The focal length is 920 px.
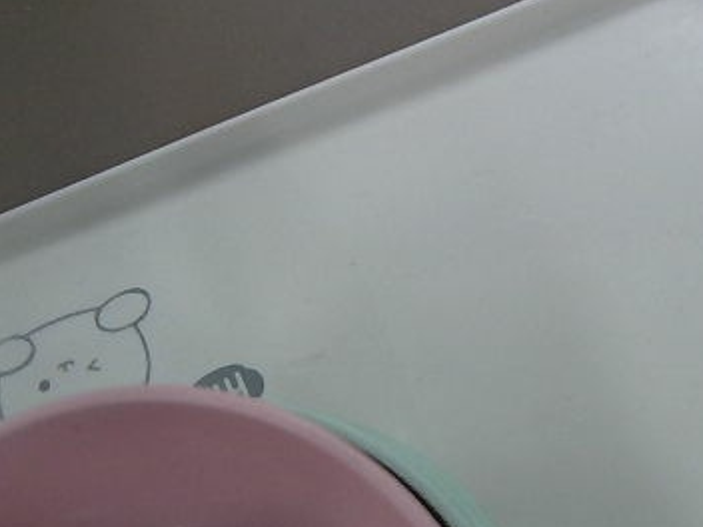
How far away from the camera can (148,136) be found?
12.63 inches

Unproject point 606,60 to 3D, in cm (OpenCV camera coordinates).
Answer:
(7.9, -6.3, 28.0)

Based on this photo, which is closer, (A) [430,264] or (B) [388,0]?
(A) [430,264]

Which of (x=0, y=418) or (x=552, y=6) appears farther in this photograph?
(x=0, y=418)

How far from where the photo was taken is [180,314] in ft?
0.981

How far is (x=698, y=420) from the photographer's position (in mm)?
246

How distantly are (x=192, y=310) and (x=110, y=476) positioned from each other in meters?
0.096

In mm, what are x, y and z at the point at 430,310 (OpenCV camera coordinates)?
(24, 14, 276)

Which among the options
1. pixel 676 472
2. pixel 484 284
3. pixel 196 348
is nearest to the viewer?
pixel 676 472

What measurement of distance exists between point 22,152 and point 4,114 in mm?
18

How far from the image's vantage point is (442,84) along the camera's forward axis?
0.961 feet

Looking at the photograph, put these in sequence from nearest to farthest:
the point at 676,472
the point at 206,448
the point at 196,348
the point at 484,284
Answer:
the point at 206,448
the point at 676,472
the point at 484,284
the point at 196,348

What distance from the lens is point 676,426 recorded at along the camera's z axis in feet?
0.812

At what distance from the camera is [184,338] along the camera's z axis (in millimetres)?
296

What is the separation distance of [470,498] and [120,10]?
20.9cm

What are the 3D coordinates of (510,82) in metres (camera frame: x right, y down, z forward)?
(0.050, -0.057, 0.287)

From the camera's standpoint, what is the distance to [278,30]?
317 mm

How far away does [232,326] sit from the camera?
293 millimetres

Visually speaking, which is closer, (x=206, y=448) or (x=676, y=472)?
(x=206, y=448)

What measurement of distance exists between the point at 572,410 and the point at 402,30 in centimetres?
13.5

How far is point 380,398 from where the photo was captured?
27.4 cm

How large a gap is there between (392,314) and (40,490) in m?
0.113

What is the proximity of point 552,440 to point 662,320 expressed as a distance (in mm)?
46
